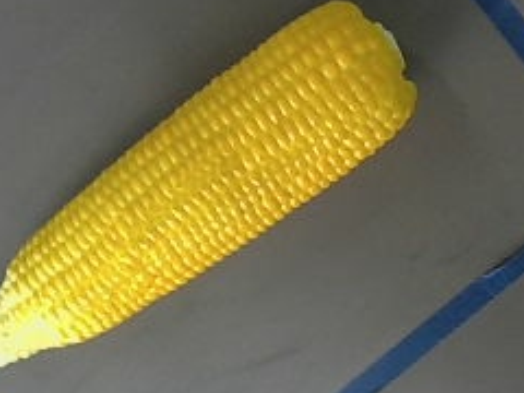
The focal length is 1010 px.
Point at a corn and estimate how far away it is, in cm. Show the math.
Pixel: (317, 99)
Opposite edges: (138, 145), (222, 259)
Apparent size = sqrt((222 - 138)^2 + (259 - 145)^2) = 142 px
True size ≈ 4.7 cm
Depth = focal length * true size / apparent size = 1010 * 4.7 / 142 = 33.4 cm
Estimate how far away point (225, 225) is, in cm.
33.2
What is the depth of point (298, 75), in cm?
32.1
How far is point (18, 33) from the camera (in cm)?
36.3
